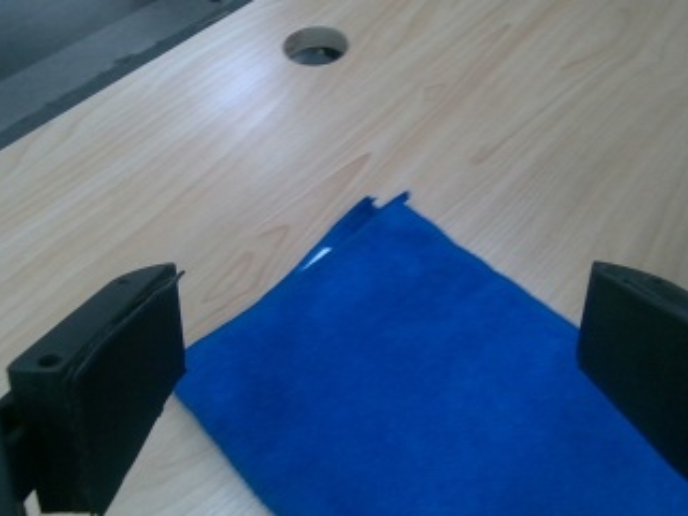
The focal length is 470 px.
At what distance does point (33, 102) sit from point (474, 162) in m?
1.345

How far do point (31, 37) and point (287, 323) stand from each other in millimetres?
1613

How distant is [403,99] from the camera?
316mm

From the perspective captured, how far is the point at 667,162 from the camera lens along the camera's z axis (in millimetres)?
283

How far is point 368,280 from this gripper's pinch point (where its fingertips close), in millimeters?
124

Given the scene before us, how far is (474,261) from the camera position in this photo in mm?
244

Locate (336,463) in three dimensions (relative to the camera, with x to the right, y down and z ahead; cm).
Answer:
(-0.3, 8.5, 19.3)

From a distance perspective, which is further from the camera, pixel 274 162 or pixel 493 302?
pixel 274 162

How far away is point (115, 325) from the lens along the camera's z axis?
7.1 cm

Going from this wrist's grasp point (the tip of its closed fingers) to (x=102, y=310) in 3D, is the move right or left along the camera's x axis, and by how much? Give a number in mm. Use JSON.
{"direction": "left", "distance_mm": 45}

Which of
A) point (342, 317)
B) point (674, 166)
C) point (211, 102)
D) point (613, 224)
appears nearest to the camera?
point (342, 317)

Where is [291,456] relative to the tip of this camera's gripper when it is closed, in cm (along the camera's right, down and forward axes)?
(-2.8, 7.6, 8.1)

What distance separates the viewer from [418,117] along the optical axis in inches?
12.08

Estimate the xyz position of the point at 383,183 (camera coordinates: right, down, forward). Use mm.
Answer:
(23, -44, 276)

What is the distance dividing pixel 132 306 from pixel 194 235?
0.189m

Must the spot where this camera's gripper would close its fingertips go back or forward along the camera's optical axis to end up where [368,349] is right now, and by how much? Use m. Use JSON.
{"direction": "forward", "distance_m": 0.103}

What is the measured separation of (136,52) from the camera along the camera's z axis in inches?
51.83

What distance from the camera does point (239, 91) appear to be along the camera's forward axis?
32.4 cm

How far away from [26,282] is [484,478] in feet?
0.800

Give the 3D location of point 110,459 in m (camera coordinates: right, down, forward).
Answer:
(-0.035, 0.030, 0.068)

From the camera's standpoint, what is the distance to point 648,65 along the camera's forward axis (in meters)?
0.331

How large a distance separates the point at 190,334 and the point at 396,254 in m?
0.112

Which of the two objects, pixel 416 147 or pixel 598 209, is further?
pixel 416 147

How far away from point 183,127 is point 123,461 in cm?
27.1

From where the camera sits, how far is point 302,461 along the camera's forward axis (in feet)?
0.635

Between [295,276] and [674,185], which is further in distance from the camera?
[674,185]

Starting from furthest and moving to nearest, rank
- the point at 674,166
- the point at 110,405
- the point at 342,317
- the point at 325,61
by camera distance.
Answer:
the point at 325,61, the point at 674,166, the point at 342,317, the point at 110,405
